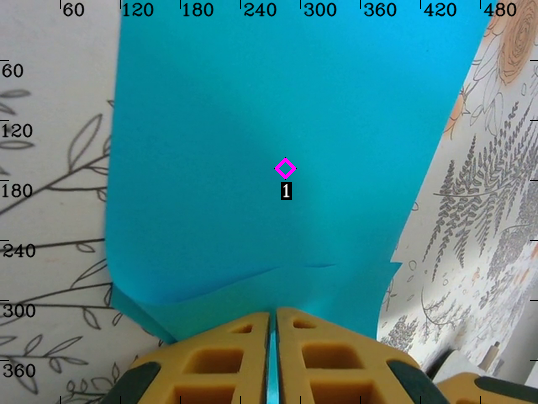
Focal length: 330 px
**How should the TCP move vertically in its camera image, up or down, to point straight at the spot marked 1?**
Up.

